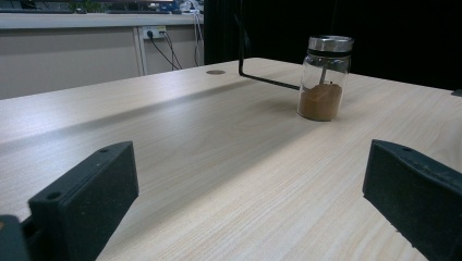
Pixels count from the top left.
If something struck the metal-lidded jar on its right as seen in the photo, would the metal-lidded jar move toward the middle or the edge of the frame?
The middle
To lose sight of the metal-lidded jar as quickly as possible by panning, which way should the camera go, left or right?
Left
